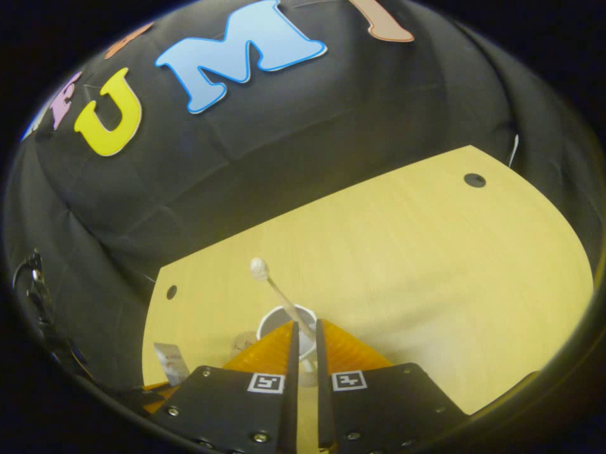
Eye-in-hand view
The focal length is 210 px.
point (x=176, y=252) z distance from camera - 0.71 meters
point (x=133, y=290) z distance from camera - 0.71 meters
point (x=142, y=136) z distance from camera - 0.41 meters
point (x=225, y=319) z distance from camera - 0.35 meters
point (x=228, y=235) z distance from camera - 0.65 meters
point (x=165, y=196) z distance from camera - 0.55 meters
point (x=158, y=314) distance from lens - 0.45 meters
